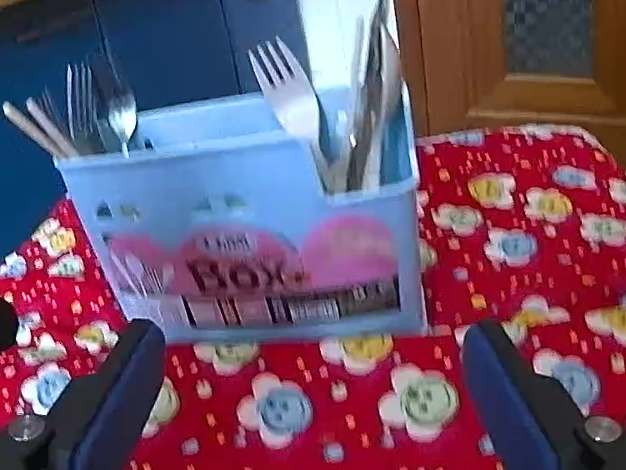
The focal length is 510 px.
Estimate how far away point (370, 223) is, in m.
0.251
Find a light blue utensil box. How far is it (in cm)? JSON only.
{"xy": [219, 237], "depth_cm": 24.9}
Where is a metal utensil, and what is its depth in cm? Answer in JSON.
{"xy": [293, 101], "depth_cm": 28.1}
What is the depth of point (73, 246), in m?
0.451
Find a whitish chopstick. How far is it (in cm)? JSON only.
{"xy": [16, 116], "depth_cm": 23.3}
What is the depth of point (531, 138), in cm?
45.4
